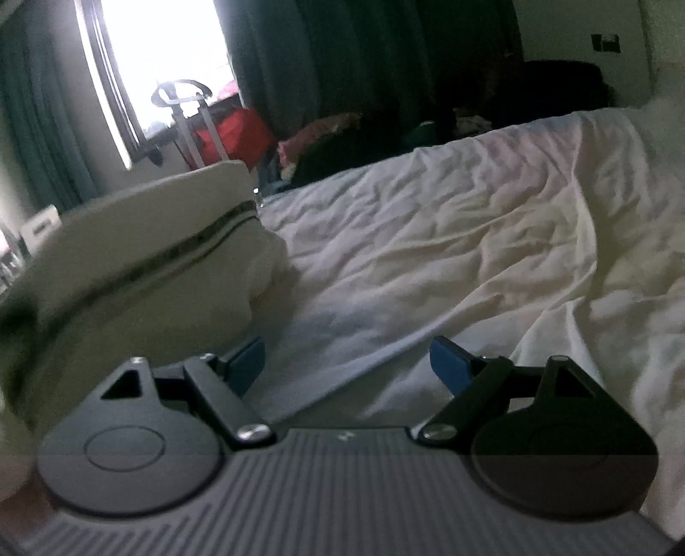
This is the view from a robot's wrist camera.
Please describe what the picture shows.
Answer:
A two-fingered gripper is positioned over pale, wrinkled fabric in a dim room, with a striped whitish cloth to the left and a bright window with curtains and a red item in the background.
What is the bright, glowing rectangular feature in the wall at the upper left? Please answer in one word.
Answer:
Window
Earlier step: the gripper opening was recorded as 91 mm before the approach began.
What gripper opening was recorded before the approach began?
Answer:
The recorded gripper opening was 91 mm.
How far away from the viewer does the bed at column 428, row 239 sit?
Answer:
35 cm
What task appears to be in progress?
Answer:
Handling fabric, possibly folding it
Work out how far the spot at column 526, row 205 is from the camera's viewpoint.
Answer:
34 cm
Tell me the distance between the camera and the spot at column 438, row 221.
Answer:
37 cm
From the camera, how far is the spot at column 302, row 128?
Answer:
134 cm
